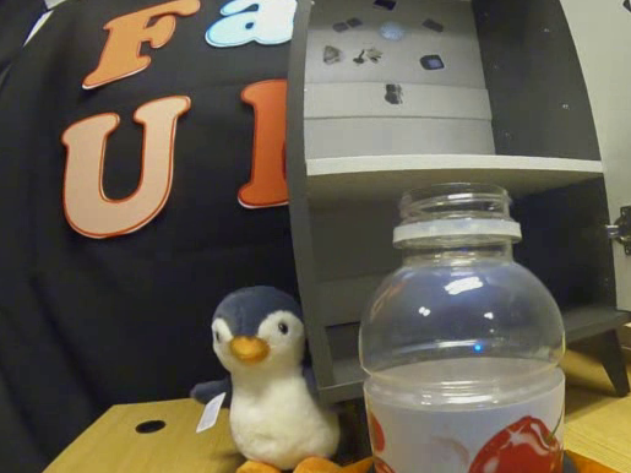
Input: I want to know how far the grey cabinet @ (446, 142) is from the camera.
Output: About 64.6 cm from the camera.
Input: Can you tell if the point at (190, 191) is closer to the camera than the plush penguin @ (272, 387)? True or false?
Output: false
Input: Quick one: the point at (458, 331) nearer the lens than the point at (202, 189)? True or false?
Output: true
